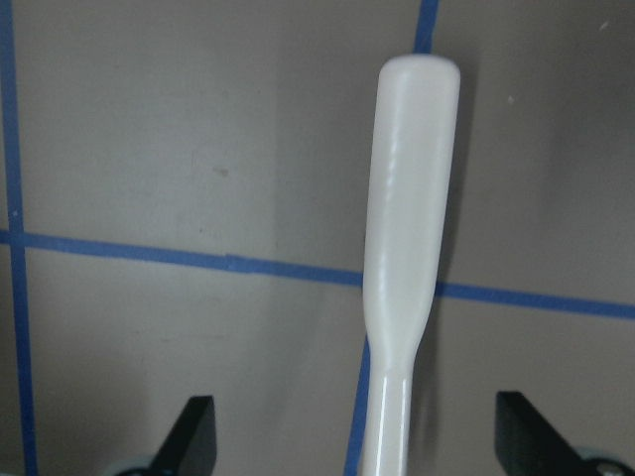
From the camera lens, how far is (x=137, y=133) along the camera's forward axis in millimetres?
275

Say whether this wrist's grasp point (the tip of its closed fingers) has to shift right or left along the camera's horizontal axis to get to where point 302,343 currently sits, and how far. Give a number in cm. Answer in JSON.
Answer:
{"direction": "left", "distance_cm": 2.5}

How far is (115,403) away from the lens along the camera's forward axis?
1.062 feet

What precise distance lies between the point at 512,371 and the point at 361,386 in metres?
0.10

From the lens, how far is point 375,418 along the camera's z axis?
9.61 inches

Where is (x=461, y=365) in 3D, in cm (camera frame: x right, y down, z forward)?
(9.3, 8.8, 30.7)

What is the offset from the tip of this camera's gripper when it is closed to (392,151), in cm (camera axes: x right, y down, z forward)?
(2.2, -9.9, 5.5)

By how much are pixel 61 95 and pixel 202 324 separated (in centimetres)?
16.5

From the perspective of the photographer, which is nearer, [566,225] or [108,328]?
[566,225]

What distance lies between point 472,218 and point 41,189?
269 mm

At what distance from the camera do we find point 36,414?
1.077 ft

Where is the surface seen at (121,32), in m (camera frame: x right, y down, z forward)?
(-0.115, -0.115, 0.260)

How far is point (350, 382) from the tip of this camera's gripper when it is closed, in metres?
0.16

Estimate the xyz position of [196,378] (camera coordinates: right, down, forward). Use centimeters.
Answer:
(-8.7, 9.9, 31.6)

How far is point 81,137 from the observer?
0.907 ft

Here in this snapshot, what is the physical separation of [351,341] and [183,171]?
15.4 cm

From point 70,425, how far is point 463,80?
0.35 metres

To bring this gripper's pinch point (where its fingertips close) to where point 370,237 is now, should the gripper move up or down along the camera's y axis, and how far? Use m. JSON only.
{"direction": "up", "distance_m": 0.059}

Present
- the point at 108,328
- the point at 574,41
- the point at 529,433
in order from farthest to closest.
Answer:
the point at 108,328, the point at 574,41, the point at 529,433

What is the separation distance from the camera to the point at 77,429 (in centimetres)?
33.1

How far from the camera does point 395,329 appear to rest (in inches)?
9.27

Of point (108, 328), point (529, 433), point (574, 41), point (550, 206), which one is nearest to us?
point (529, 433)

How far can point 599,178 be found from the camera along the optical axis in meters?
0.27

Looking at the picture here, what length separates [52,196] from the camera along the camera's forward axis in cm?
28.7

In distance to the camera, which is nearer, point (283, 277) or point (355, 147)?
point (355, 147)

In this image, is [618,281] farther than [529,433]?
Yes

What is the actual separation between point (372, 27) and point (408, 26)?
2.0 cm
